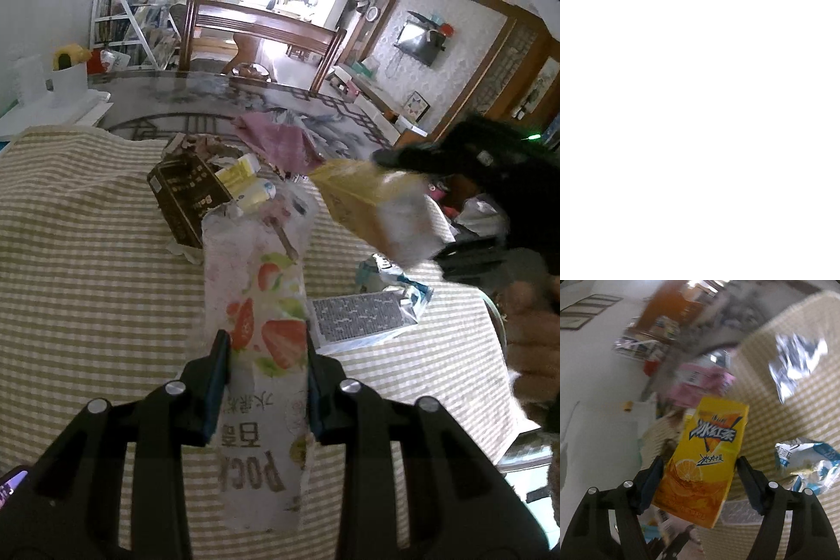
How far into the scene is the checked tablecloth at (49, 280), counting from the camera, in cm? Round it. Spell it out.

Seventeen centimetres.

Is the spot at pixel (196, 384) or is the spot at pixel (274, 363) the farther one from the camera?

The spot at pixel (274, 363).

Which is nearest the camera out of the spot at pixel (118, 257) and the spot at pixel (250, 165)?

The spot at pixel (118, 257).

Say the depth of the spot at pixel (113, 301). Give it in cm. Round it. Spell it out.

Nineteen centimetres.

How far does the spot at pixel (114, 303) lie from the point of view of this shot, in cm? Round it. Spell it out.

Nineteen centimetres.

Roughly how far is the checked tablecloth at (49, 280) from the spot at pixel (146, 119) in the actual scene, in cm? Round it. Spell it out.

Twenty-nine centimetres.

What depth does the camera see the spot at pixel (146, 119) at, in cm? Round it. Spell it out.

Thirty-two centimetres.

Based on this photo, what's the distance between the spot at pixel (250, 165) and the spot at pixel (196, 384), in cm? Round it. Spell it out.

Twenty-three centimetres.

